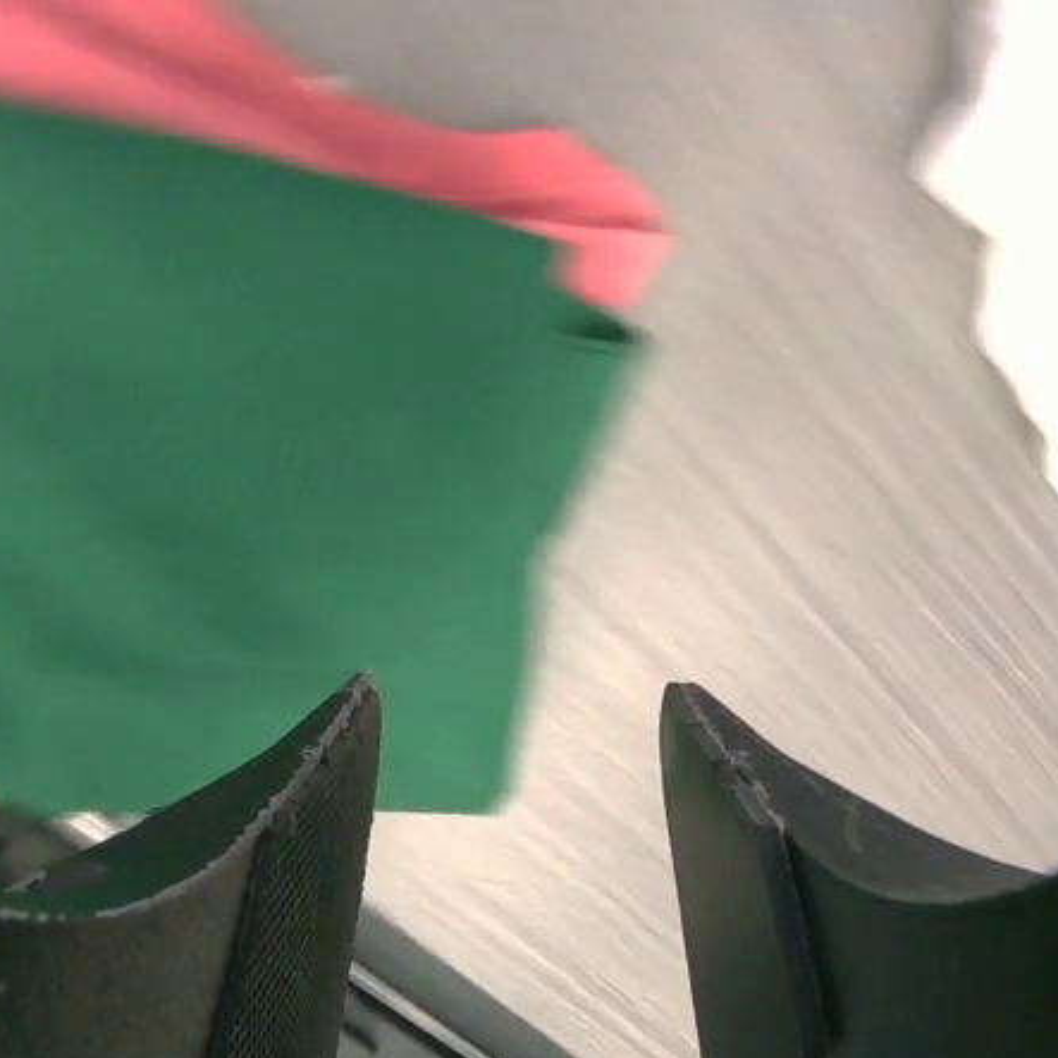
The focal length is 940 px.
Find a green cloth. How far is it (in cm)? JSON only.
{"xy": [173, 431], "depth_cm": 29.5}
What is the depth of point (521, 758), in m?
0.390
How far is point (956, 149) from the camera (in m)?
0.315
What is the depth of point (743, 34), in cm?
31.0
